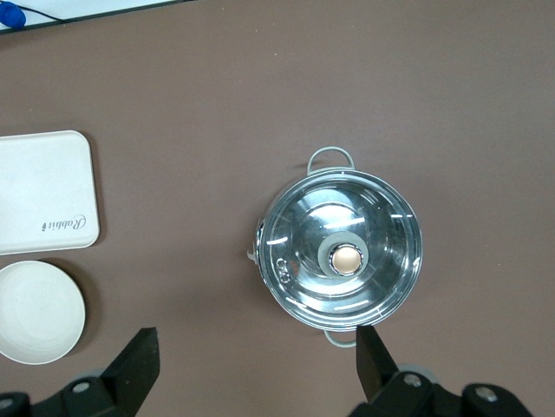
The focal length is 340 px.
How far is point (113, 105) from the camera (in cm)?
62.1
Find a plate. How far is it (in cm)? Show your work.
Position in the image: (39, 311)
Endpoints: (42, 261), (42, 363)
Size in pixels = 363 − 261 = 102 px
True size ≈ 19.8 cm
Distance from the camera = focal length × true size ÷ size in pixels = 340 × 19.8 ÷ 102 = 66.0 cm
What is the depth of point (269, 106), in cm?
61.5
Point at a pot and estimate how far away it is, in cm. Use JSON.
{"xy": [347, 255], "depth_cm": 44.5}
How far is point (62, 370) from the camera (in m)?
0.658
